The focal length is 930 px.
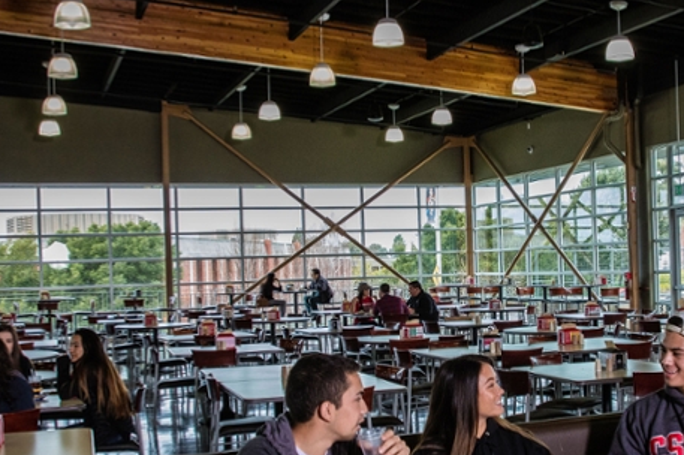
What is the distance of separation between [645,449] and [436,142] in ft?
56.0

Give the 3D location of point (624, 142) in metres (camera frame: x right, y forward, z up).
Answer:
(4.64, 14.92, 1.40)

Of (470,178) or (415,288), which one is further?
(470,178)

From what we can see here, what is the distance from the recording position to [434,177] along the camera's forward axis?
64.8 ft

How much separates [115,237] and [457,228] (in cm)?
693

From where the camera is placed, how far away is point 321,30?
470 inches

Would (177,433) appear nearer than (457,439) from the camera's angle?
No

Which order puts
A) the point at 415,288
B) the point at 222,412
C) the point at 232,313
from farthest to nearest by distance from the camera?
1. the point at 232,313
2. the point at 415,288
3. the point at 222,412

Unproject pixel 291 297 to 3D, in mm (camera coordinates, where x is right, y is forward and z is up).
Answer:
(-995, 19039, -1416)

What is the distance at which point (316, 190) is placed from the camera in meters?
19.0

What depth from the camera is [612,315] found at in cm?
1021

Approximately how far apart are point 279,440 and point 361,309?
1058 centimetres

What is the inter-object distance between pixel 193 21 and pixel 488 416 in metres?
9.78

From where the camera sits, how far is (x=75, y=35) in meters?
11.6

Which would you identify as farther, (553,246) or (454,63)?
(553,246)

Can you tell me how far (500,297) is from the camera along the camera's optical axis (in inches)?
640

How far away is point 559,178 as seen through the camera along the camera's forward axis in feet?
55.9

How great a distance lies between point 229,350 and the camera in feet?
23.5

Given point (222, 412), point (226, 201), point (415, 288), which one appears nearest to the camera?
point (222, 412)

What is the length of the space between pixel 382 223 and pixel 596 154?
5148 mm

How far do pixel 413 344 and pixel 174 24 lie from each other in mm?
5918

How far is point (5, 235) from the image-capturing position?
1777 cm

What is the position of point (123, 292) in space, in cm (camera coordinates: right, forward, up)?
(-405, 1815, -125)
